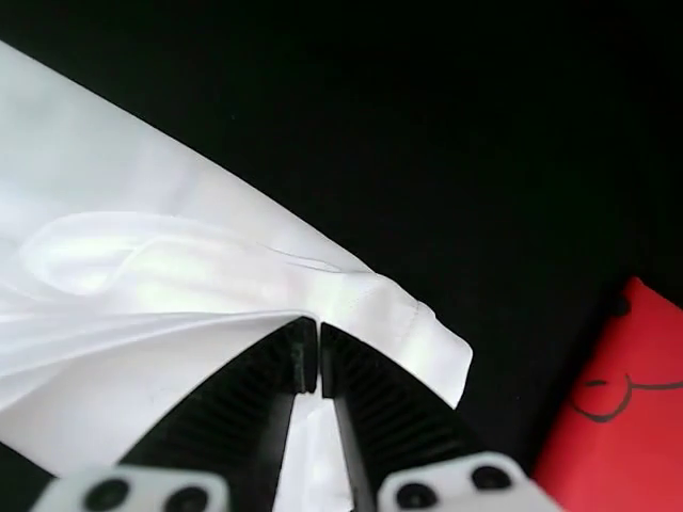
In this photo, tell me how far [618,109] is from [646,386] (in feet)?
0.369

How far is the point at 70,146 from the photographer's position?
0.518 feet

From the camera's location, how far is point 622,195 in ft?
0.671

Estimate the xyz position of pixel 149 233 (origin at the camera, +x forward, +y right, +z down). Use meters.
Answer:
(0.160, -0.061, -0.005)

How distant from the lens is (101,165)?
0.160m

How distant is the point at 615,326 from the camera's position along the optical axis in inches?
8.11

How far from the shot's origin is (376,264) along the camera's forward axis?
0.191 m

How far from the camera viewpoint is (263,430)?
89 mm

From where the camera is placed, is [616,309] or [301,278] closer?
[301,278]

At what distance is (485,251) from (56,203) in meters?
0.157

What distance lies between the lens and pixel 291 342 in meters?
0.118

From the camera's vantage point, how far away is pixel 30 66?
163mm

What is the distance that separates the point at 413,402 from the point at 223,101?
128mm

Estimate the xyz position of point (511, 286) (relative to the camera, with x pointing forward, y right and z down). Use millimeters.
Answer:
(201, 72, 16)

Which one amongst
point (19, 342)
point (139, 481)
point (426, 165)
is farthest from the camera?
point (426, 165)

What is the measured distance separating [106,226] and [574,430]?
0.639ft

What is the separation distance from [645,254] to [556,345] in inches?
2.16

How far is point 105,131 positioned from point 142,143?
0.012m

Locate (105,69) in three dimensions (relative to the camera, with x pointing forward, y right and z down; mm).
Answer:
(168, -80, -62)

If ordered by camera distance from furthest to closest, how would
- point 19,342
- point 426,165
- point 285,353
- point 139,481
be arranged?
point 426,165 → point 19,342 → point 285,353 → point 139,481

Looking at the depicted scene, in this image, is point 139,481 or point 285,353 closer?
point 139,481

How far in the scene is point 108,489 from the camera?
0.237 feet

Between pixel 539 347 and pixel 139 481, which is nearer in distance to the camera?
pixel 139 481
